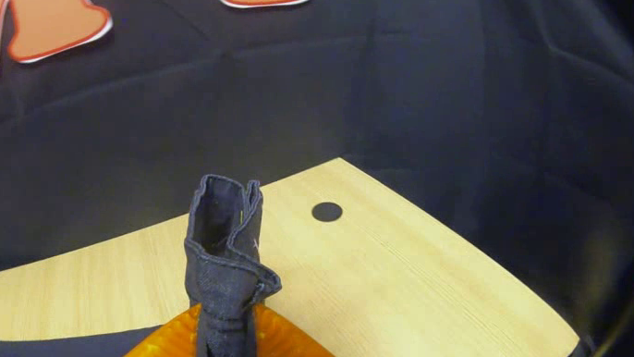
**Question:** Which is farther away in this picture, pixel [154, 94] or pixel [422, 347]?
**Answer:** Pixel [154, 94].

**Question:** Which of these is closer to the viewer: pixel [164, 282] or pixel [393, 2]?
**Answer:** Pixel [164, 282].

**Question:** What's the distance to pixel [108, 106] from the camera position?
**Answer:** 11.6 in.

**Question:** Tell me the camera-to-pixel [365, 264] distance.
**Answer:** 14.6 in.

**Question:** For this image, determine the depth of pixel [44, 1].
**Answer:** 6.7 in.

